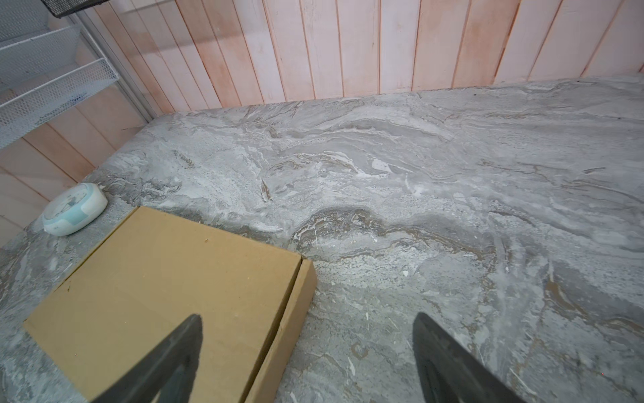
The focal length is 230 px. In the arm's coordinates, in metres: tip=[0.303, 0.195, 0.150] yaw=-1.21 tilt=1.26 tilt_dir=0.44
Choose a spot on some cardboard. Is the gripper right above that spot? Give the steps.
Cardboard: at (168, 267)
Going straight down, the gripper lands at: (343, 382)
Error right in the picture ≈ -0.173 m
Error up in the picture ≈ 0.093 m
Picture right, in the arm's axes = (cos(yaw), sin(yaw)) = (cos(-1.21), sin(-1.21)) = (0.353, -0.936)
Picture up, in the arm's axes = (-sin(yaw), cos(yaw)) = (0.936, 0.353)
Move = error right × picture right + error up × picture up = -0.173 × (0.353, -0.936) + 0.093 × (0.936, 0.353) = (0.026, 0.195) m
Goal = tip + move = (0.303, 0.195) + (0.026, 0.195) = (0.329, 0.390) m
Distance to move = √(0.026² + 0.195²) = 0.197 m
Lined up (within 0.02 m)? 0.197 ≥ 0.02, so no
